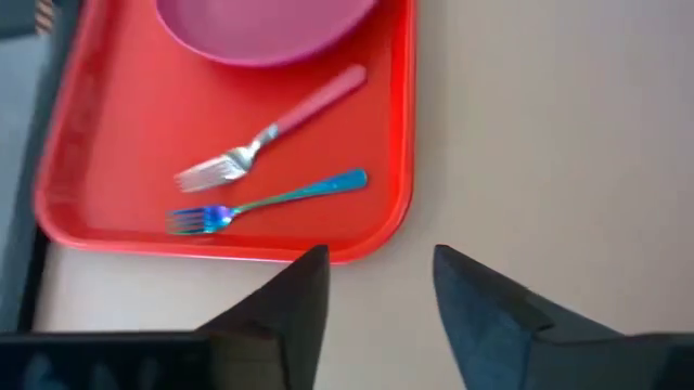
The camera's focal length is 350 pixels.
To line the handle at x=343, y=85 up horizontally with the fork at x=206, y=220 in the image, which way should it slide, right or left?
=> left
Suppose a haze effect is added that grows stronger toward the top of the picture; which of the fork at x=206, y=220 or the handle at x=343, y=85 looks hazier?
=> the handle
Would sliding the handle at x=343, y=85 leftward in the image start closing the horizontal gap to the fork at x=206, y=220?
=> yes
